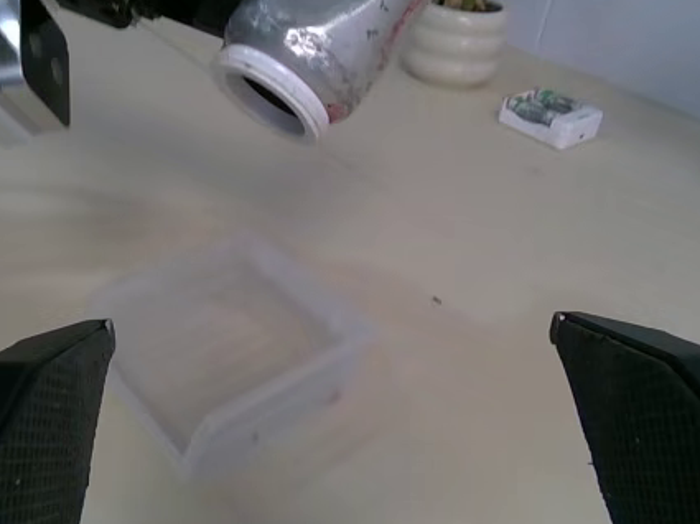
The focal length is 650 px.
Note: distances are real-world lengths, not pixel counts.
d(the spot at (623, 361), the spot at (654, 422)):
0.9 centimeters
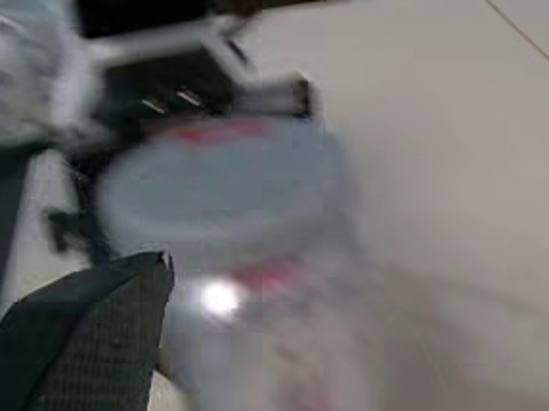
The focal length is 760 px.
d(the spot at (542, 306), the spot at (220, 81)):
22.6 centimeters
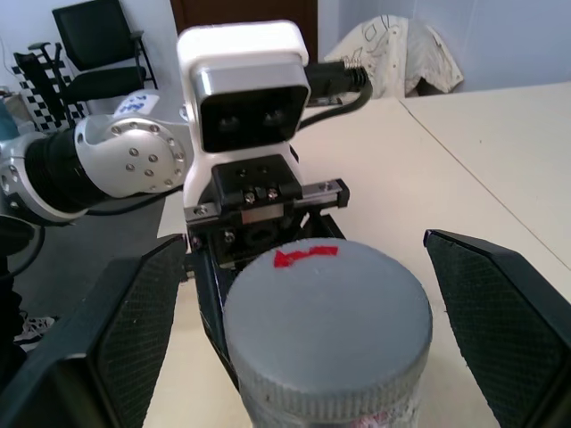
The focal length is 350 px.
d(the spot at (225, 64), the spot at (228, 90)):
1.0 centimeters
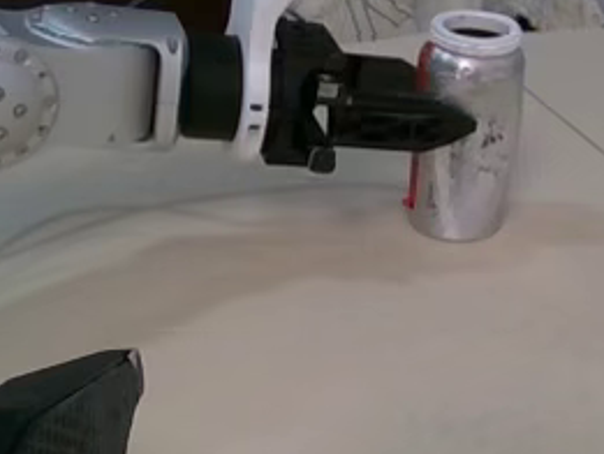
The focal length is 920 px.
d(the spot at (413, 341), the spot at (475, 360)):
2.9 centimeters
